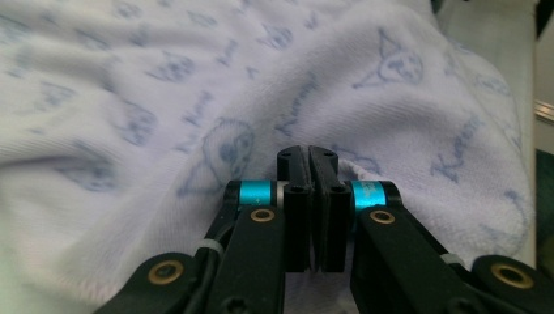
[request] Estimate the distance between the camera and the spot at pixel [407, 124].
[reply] 11.7 cm
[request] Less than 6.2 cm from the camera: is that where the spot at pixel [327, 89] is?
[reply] nope
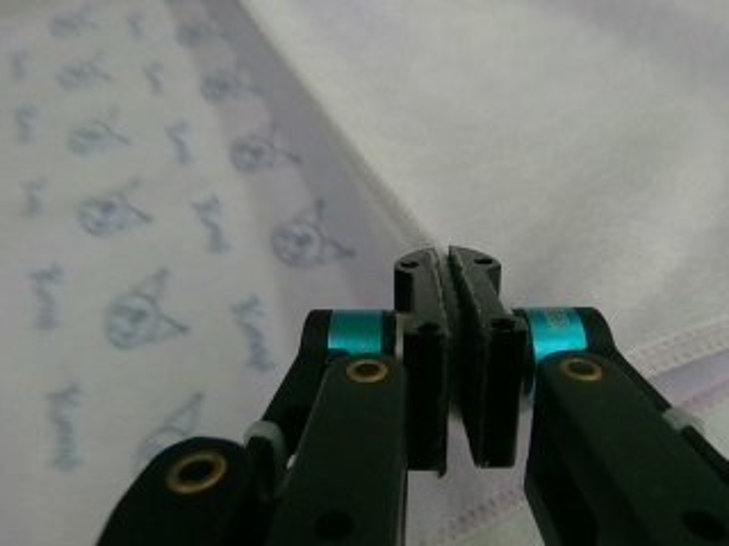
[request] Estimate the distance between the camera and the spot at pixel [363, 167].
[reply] 18.5 cm
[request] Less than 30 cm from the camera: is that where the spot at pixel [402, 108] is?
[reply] yep
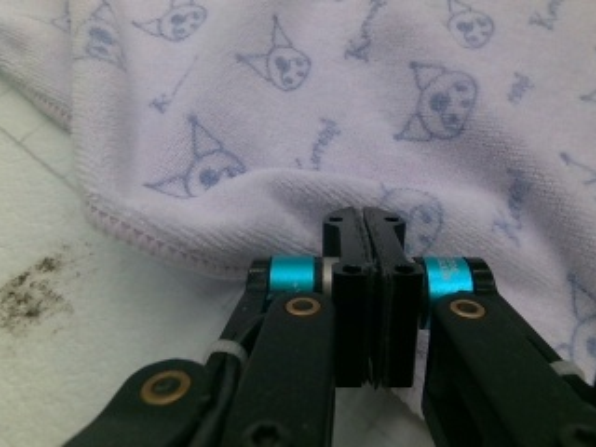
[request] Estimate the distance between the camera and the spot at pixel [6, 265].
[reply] 12.1 cm
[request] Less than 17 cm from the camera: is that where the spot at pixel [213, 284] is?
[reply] yep
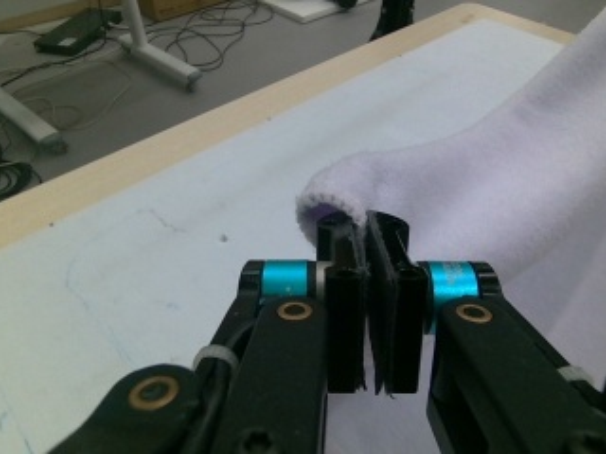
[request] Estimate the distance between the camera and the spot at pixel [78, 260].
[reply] 27.4 cm
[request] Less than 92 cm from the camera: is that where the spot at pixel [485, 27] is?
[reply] yep
